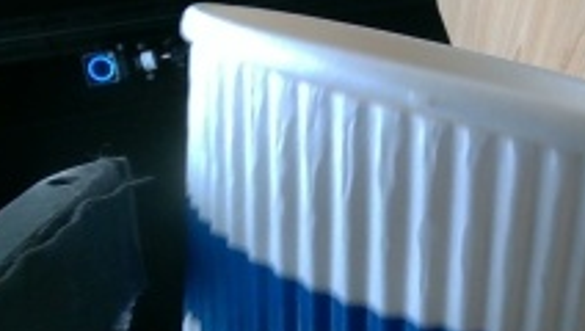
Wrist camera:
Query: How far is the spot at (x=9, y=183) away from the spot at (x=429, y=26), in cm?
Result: approx. 103 centimetres
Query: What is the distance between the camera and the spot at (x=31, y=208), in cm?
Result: approx. 8 centimetres
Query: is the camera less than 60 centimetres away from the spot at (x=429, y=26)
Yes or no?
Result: no
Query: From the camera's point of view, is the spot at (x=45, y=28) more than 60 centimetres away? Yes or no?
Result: yes
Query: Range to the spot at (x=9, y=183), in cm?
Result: approx. 141 centimetres
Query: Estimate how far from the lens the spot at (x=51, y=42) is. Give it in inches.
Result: approx. 55 inches
